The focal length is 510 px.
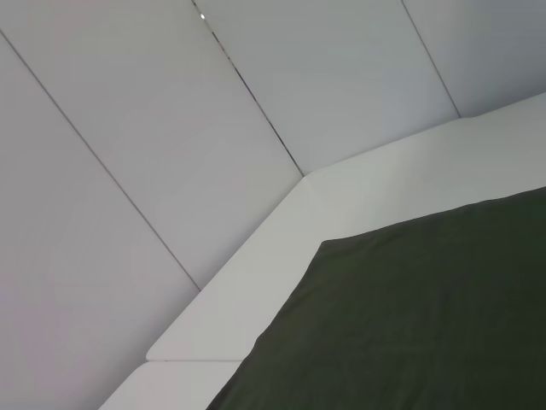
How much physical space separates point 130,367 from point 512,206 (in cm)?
65.8

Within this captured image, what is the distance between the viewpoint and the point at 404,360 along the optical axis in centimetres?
48.8

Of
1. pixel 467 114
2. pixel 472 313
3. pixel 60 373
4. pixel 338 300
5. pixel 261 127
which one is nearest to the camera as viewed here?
pixel 472 313

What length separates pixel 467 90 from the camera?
934mm

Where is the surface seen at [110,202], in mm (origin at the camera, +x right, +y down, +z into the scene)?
(-302, -8, 935)

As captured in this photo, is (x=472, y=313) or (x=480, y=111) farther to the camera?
(x=480, y=111)

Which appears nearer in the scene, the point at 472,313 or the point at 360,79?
the point at 472,313

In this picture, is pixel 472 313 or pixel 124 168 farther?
pixel 124 168

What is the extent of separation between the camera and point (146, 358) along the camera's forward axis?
86.1 cm

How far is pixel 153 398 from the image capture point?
28.55 inches

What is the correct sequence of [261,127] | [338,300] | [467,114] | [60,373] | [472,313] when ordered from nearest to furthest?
[472,313] → [338,300] → [60,373] → [467,114] → [261,127]

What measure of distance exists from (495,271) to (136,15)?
81.5 cm

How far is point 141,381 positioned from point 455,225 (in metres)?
0.517

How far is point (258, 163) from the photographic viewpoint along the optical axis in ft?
3.803

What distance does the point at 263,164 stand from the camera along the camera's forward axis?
3.837ft

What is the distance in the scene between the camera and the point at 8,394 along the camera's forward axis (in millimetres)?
768

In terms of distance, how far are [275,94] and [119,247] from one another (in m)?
0.468

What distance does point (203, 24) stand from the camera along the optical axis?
1.091 metres

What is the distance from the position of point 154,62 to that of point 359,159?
46.3 cm

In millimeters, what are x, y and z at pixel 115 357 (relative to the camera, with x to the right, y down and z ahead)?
(-275, 255, 884)

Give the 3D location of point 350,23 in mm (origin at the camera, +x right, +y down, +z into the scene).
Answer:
(133, -337, 955)

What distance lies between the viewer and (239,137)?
113.2 centimetres

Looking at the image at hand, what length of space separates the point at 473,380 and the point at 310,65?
765 millimetres
